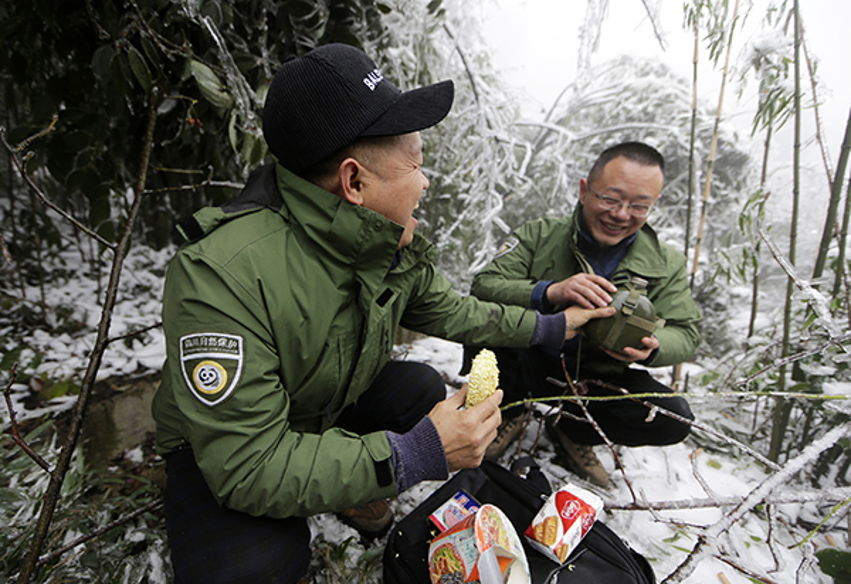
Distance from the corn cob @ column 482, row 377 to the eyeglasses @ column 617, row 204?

Roughly 53.0 cm.

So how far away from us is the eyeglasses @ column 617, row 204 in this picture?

The camera is 93.9 cm from the eyeglasses @ column 617, row 204.

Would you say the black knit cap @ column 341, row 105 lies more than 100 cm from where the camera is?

no

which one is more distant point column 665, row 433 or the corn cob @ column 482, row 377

I'd go with point column 665, row 433.

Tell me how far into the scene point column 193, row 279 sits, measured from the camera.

I'd say 55.9 cm.

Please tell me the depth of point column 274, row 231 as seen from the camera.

The camera is 62.6 cm from point column 274, row 231.

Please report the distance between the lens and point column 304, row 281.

The camera is 62.4 cm from point column 304, row 281.

